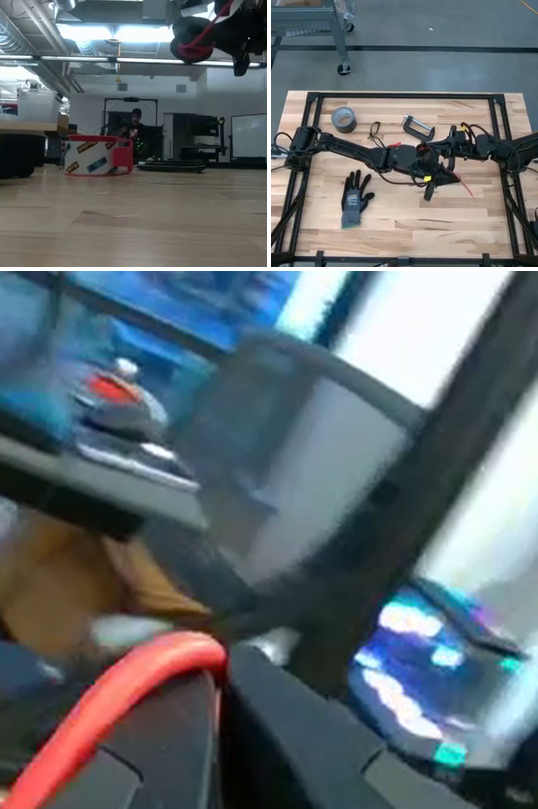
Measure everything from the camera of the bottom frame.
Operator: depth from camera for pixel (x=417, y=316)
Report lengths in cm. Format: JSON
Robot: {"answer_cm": 324}
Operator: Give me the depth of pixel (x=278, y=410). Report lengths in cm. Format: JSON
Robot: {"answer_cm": 124}
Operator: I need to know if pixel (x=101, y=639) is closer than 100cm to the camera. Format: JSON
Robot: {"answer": true}
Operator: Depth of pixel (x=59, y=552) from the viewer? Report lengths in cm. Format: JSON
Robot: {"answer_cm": 121}
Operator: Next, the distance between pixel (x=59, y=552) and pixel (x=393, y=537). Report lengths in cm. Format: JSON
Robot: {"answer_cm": 88}
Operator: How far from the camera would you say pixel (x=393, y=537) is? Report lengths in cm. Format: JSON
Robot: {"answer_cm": 43}
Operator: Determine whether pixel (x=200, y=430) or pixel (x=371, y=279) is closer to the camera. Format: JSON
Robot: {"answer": "pixel (x=200, y=430)"}
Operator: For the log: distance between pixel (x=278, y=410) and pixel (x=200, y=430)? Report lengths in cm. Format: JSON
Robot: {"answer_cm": 16}
